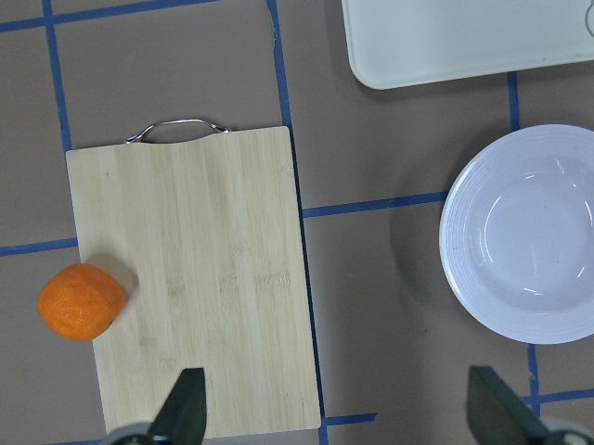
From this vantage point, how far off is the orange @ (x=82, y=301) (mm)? 415mm
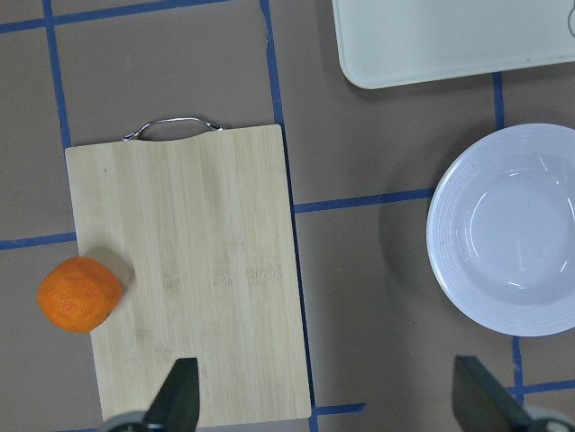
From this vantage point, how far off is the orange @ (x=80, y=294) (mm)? 417mm
